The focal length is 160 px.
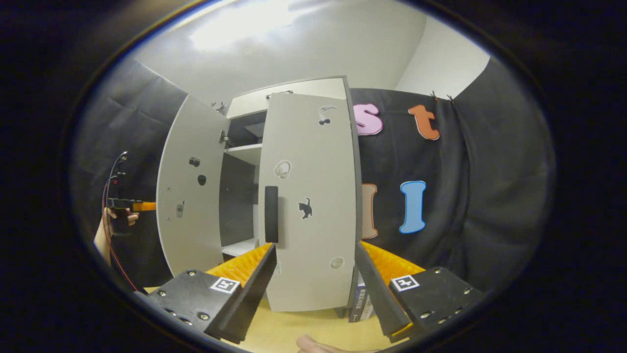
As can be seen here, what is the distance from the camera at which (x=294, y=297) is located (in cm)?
35.9

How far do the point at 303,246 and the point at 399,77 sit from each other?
262.5cm

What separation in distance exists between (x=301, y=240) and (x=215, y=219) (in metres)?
0.342

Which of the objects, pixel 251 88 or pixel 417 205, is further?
pixel 251 88

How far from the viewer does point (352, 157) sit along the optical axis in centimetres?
42.9

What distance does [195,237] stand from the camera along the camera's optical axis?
14.27 inches

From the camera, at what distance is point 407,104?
2.537 ft

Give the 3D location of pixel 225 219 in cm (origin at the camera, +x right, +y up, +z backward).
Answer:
(-36.1, -18.0, -54.2)

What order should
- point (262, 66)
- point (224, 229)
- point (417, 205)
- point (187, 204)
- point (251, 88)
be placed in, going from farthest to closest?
1. point (251, 88)
2. point (262, 66)
3. point (417, 205)
4. point (224, 229)
5. point (187, 204)

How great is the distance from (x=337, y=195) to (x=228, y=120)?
553 mm

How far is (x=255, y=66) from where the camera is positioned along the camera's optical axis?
1.360 metres

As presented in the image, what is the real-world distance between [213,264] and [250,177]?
0.507 m

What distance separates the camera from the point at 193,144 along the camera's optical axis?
382 millimetres

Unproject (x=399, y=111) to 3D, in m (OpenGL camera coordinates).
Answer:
(0.525, 0.478, -0.774)

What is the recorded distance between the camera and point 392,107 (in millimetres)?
787

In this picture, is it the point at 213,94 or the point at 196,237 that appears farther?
the point at 213,94

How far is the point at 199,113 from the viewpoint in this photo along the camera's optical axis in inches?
14.99

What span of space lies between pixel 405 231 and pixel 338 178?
593mm

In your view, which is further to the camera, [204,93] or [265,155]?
[204,93]

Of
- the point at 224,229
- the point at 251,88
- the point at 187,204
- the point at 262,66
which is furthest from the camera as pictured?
the point at 251,88

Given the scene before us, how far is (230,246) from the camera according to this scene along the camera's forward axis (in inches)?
21.39

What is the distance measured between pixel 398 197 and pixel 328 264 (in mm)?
548

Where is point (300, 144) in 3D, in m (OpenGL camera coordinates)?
(-0.038, 0.110, -0.420)
